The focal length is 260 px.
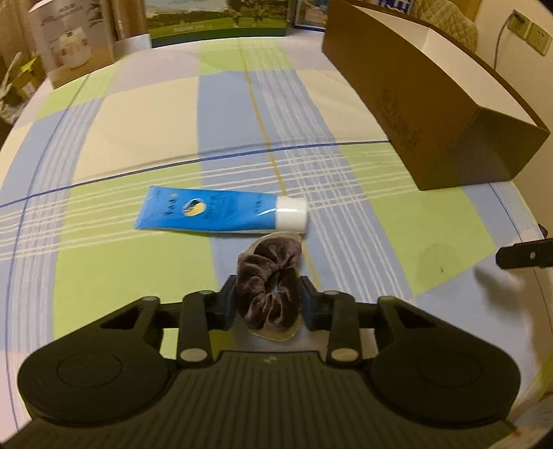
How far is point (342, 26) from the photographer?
1.013 feet

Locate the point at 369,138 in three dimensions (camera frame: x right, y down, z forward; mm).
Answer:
(116, -96, 278)

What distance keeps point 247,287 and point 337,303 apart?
2.20 inches

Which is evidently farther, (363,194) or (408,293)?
(363,194)

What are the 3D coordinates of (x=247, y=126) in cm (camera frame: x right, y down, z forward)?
(-2.5, -10.1, 26.8)

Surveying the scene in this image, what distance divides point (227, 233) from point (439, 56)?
1.769 feet

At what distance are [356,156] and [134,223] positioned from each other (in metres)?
0.226

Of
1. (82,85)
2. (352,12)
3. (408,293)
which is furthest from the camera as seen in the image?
(82,85)

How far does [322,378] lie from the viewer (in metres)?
0.052

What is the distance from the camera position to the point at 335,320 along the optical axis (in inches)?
3.15

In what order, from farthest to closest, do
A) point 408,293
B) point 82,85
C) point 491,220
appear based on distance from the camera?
point 82,85 > point 491,220 > point 408,293

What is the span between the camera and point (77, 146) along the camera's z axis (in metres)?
0.240

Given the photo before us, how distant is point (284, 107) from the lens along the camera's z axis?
292 millimetres

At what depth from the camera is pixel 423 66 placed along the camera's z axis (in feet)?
0.619

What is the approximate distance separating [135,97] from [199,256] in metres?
0.258

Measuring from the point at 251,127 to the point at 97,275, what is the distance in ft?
0.691

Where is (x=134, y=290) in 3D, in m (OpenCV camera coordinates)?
(-0.101, 0.053, 0.169)

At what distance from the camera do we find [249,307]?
0.432 ft

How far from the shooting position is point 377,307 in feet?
0.298

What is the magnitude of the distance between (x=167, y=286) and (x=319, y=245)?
0.120 m

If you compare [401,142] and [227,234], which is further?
[401,142]

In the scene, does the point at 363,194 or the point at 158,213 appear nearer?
the point at 158,213

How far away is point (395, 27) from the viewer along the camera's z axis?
1.174 feet
